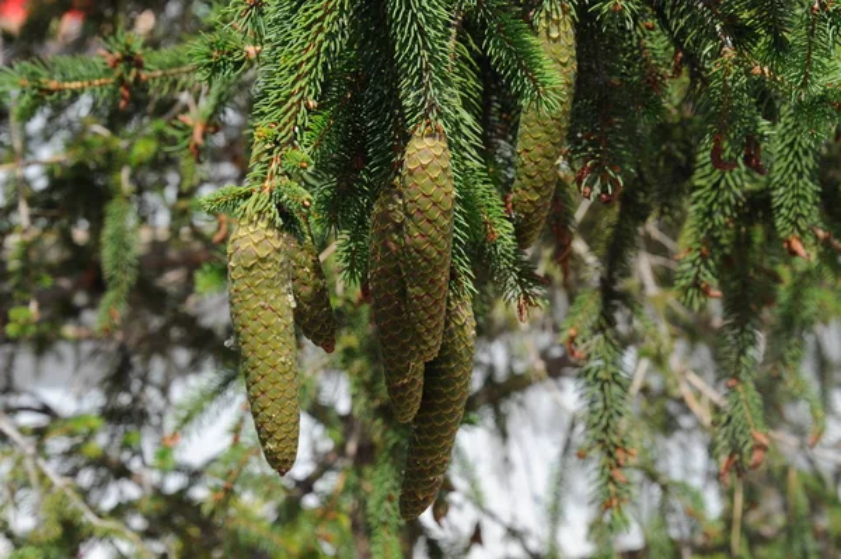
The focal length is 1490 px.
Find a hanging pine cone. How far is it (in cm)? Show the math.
Position in the image: (265, 335)
Edge pixels: (251, 217), (282, 472)
Size in the image = √((282 - 251)² + (472 - 217)²) = 257 px
Real size ≈ 12.8 cm
Distance from the camera = focal length · real size / size in the image = 1490 · 12.8 / 257 = 74.2 cm
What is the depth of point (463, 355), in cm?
79.3
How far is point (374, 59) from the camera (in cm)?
81.9
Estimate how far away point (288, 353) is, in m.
0.747
